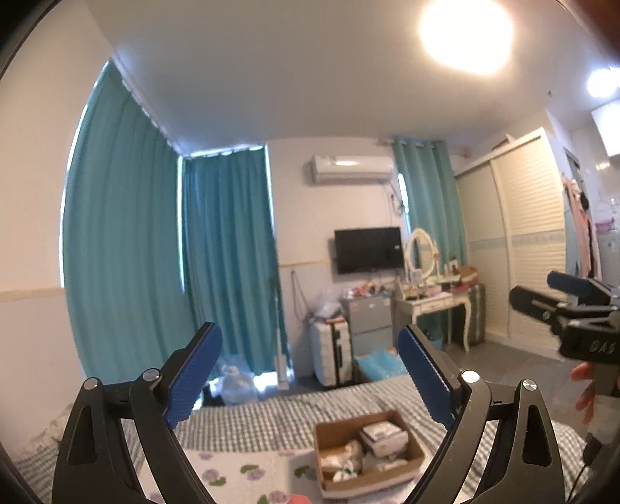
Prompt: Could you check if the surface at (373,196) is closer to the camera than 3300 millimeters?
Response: yes

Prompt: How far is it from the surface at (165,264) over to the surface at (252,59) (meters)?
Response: 1.677 meters

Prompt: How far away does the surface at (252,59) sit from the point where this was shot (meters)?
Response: 1.110 meters

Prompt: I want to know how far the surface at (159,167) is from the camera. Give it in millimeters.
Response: 1635 millimeters

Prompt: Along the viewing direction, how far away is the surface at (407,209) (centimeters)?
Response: 245.1 centimeters

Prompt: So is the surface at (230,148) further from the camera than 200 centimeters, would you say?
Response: yes

